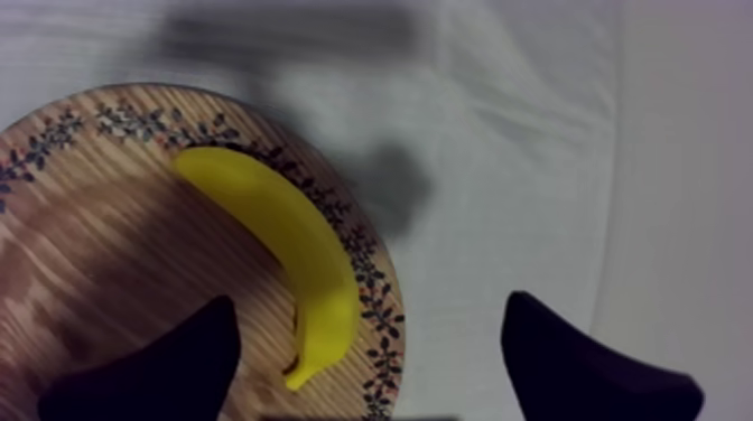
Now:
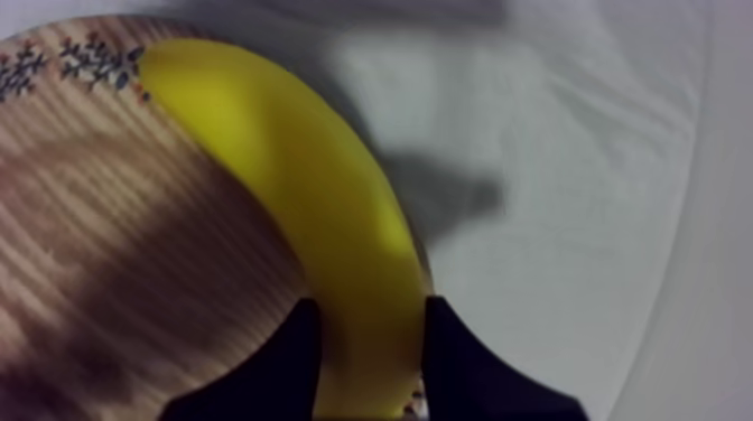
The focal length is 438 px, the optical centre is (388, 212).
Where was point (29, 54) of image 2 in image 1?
[69, 116]
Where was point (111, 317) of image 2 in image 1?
[145, 324]
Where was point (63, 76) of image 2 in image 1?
[99, 133]
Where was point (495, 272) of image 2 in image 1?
[447, 262]
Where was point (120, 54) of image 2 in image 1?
[144, 114]
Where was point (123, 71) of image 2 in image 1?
[148, 127]
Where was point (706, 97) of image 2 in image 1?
[618, 100]
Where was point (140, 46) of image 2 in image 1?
[160, 107]
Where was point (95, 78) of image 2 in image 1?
[126, 134]
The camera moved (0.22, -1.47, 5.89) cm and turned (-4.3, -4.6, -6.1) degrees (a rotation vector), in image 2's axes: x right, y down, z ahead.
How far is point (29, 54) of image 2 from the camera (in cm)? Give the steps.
Same point in image 1: (69, 116)
Lens distortion: too large to triangulate
Depth by eye: about 12.1 cm
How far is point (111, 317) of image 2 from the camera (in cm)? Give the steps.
Same point in image 1: (145, 324)
Lens distortion: too large to triangulate
Depth by eye: about 16.3 cm
